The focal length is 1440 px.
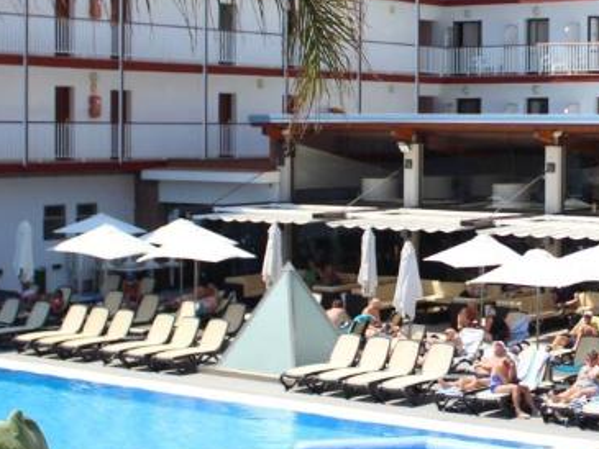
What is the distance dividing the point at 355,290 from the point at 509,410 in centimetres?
907

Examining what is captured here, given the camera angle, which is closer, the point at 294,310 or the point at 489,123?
the point at 294,310

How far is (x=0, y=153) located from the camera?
34738 millimetres

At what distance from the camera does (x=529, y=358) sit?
68.2 ft

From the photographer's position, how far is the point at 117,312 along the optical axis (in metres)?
25.8

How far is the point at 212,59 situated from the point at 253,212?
1002 cm

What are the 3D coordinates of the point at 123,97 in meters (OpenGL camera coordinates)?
(-4.44, 3.26, -37.52)

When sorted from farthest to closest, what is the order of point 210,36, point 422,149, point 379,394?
1. point 210,36
2. point 422,149
3. point 379,394

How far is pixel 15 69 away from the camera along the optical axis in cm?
3542

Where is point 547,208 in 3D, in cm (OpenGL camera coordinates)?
(500, 30, -2894)

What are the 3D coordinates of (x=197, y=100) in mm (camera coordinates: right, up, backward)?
(-2709, 3339, -39280)

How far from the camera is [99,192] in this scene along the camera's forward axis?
120ft

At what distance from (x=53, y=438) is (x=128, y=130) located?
1840 cm

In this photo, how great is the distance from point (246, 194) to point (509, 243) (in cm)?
660

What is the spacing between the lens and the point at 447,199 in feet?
109

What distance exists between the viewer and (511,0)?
43623 millimetres

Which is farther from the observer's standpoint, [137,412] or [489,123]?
[489,123]

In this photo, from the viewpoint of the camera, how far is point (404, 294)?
24.4 metres

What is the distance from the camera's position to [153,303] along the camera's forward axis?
27046 millimetres

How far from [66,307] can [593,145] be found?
11.6m

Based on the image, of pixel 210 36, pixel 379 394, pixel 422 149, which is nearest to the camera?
pixel 379 394

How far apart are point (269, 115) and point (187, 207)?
10.1ft
